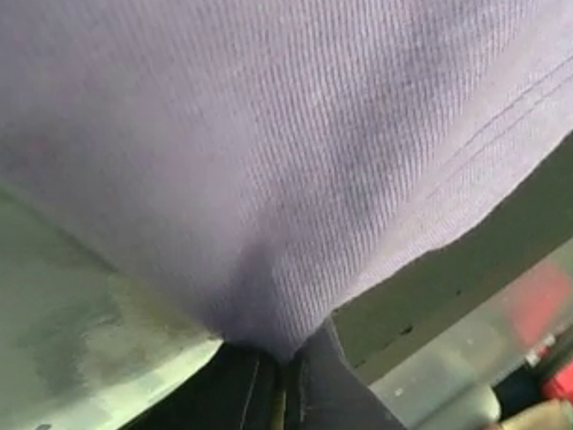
farther from camera (pixel [350, 331] vs pixel [367, 429]) - pixel [350, 331]
the cloth at [278, 70] range from camera - 8.3 centimeters
pixel [493, 158] compared to pixel [260, 49], nearer - pixel [260, 49]
sensor-to-pixel [179, 15] distance - 6.9 centimeters
estimated depth of pixel [337, 79] - 9.0 centimeters
pixel [438, 0] distance to camera - 8.7 centimeters
